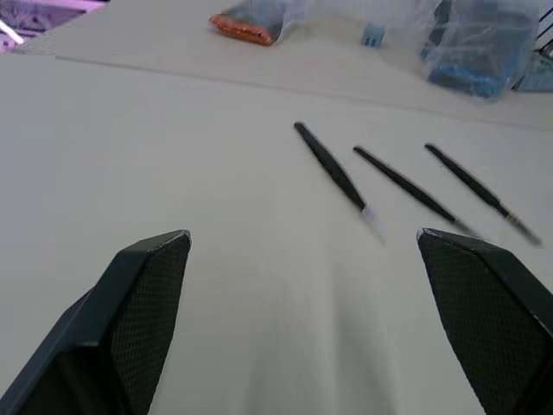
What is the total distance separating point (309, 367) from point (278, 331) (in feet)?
0.060

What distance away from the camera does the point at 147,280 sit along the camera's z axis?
0.070m

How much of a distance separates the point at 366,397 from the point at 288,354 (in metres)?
0.032

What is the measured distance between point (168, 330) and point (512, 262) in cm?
7.9

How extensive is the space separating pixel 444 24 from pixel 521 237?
33.9cm

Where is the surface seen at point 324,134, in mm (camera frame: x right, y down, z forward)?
(37, -56, 266)

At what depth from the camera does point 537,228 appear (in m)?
0.205

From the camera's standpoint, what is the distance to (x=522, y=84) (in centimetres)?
39.1

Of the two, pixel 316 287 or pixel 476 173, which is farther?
pixel 476 173

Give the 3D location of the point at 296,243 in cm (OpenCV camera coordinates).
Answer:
(1.1, 1.9, 17.7)

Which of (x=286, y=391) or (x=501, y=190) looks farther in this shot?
(x=501, y=190)

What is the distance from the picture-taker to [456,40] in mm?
408

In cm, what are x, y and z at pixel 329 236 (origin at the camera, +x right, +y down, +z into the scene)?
(2.9, 1.6, 18.4)

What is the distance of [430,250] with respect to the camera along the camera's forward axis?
0.315 feet

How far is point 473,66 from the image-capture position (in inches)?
15.06

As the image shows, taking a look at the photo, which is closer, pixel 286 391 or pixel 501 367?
pixel 501 367

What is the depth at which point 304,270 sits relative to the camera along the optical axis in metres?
0.164

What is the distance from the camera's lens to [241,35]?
1.358 ft

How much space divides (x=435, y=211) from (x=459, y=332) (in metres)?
0.141

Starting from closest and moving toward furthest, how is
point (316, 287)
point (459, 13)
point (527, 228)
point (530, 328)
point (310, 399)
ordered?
point (530, 328) < point (310, 399) < point (316, 287) < point (527, 228) < point (459, 13)

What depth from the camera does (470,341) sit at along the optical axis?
7.6 centimetres

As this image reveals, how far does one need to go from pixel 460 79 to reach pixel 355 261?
0.304 metres

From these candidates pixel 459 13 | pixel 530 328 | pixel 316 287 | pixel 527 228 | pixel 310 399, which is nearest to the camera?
pixel 530 328
